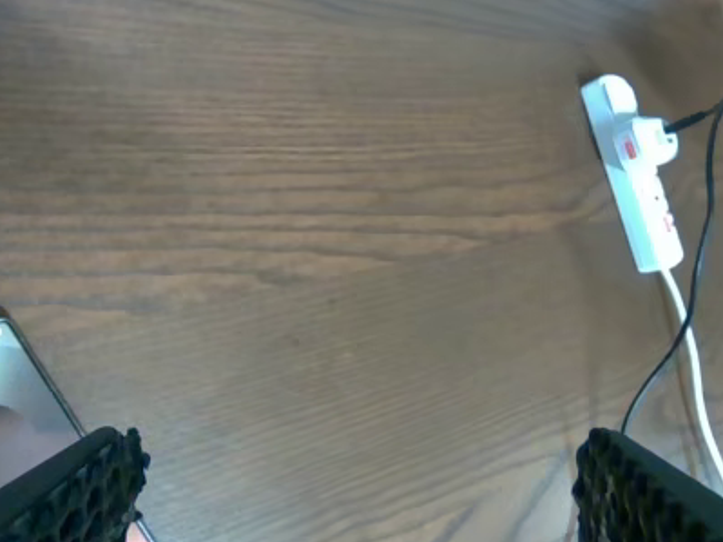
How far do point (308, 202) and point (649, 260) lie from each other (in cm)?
37.5

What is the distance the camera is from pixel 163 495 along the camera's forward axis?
0.312m

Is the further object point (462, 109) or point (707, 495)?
point (462, 109)

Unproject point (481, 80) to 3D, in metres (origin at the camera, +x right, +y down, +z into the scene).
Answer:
(0.108, -0.173, 0.528)

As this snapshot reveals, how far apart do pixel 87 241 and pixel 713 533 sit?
316 mm

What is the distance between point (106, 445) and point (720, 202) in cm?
82.6

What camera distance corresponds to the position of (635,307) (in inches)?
23.03

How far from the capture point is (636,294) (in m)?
0.592

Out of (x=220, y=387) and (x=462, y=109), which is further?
(x=462, y=109)

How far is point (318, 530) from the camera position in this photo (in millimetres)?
354

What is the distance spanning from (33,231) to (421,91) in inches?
12.26

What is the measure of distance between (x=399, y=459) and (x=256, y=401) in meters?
0.110

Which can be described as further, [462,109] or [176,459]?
[462,109]

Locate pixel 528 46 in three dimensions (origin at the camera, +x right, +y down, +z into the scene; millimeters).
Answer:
(167, -225, 582)

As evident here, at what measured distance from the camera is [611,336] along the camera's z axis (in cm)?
55.4

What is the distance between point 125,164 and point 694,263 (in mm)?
622

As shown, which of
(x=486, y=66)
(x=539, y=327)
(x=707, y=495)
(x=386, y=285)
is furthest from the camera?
(x=486, y=66)

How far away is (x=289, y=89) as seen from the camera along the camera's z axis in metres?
0.410

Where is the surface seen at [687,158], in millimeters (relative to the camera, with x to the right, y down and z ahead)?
(403, -139, 718)

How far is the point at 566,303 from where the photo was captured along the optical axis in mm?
528

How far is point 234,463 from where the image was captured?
0.336m

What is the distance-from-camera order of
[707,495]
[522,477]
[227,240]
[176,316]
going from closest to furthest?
[707,495]
[176,316]
[227,240]
[522,477]

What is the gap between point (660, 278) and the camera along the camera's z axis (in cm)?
62.2
